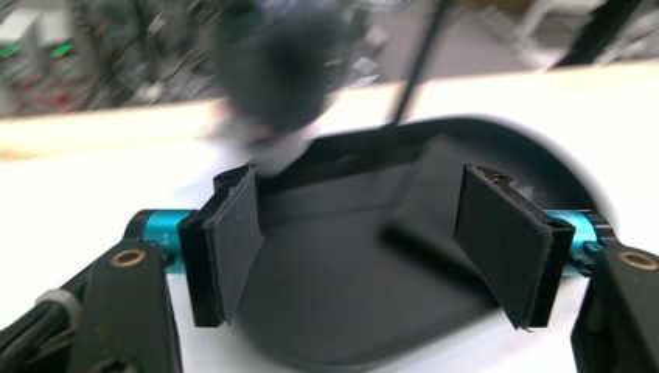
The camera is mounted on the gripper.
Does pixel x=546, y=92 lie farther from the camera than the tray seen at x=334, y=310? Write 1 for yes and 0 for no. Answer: 1
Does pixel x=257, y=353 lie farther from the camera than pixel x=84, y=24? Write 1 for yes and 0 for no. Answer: 0
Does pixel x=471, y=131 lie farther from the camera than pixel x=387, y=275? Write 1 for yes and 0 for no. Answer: 1
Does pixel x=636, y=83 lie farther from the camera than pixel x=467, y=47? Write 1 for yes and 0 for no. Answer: 0
